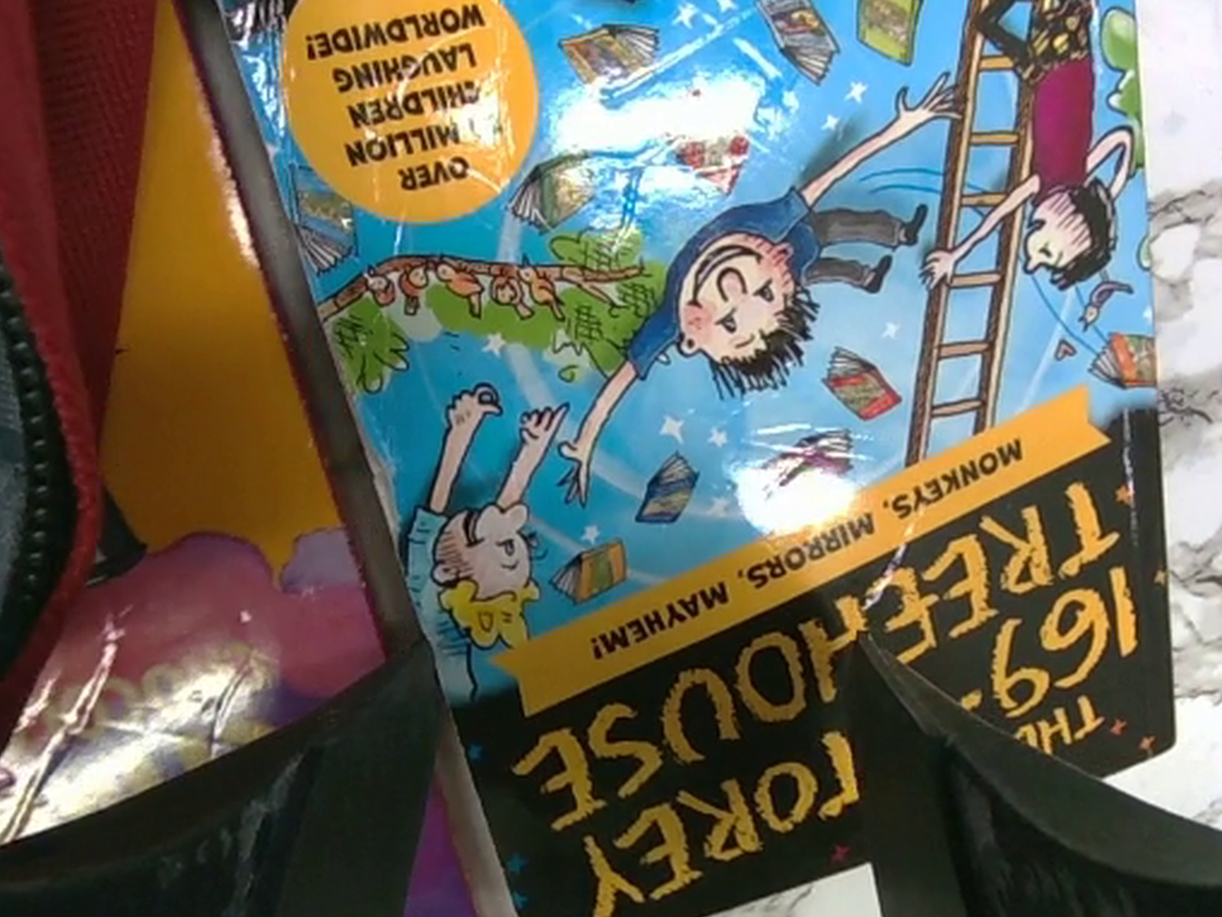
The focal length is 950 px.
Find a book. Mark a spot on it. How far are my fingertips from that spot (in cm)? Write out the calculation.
Where the fingertips would meet: pixel (641, 674), depth ≈ 14.9 cm
Book: pixel (831, 328), depth ≈ 14.4 cm
Forward = object depth − fingertip depth = 14.4 − 14.9 = -0.5 cm
Right of the fingertips ≈ 2.9 cm
Down from the fingertips ≈ -5.3 cm
Total distance = √(forward² + right² + down²) = √((-0.5)² + 2.9² + (-5.3)²) = 6.1 cm
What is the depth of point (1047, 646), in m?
0.168
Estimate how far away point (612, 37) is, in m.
0.127
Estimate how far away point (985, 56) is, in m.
0.141
